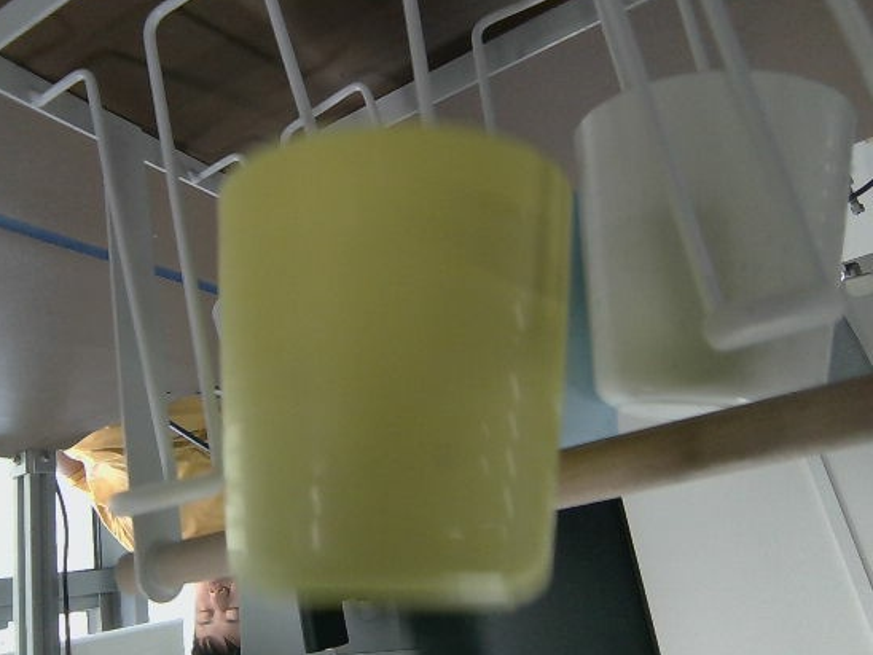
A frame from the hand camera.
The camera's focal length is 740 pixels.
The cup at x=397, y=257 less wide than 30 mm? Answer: No
